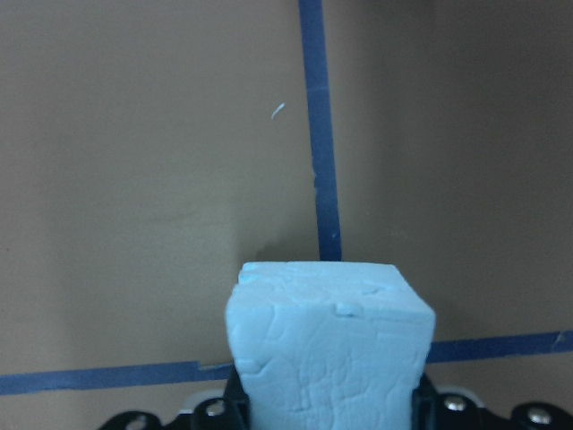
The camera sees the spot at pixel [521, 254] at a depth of 0.19 m.
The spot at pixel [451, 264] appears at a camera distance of 0.19 m.
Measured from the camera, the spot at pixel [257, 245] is 0.19 m away.
